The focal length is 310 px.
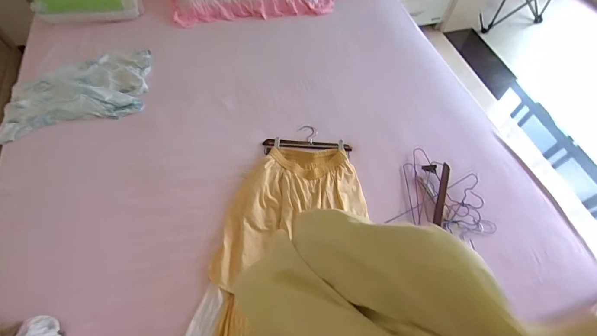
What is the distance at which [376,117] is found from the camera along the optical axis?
45.79 inches

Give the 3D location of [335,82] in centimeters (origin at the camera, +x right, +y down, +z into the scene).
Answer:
(14.9, -34.2, 124.8)

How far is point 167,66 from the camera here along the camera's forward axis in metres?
1.531

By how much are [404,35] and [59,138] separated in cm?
145.7

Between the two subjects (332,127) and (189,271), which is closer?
(189,271)

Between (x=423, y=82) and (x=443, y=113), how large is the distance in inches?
5.89

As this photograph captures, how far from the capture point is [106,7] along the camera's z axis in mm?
1388

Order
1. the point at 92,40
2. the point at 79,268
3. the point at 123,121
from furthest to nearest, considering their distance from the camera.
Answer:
the point at 92,40
the point at 123,121
the point at 79,268

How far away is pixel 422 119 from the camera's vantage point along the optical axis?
3.754ft

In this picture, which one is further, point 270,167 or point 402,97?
point 402,97

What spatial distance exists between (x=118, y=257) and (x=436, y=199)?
0.964 m

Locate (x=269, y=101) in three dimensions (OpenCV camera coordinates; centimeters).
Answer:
(-11.0, -25.3, 120.2)

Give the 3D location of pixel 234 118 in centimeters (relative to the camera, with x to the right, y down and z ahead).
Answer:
(-23.4, -18.0, 115.1)

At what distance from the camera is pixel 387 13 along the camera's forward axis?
155.6 cm

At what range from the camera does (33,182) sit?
3.243 feet

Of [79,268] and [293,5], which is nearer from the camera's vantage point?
[79,268]

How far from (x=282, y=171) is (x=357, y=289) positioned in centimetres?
73.2

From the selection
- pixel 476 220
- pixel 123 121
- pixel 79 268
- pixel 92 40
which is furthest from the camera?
pixel 92 40

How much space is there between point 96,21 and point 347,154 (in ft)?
4.124

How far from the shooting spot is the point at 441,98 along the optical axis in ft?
3.848

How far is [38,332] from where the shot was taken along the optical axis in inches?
29.75

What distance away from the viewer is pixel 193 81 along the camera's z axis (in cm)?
157.0

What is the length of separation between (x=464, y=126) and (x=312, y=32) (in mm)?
807
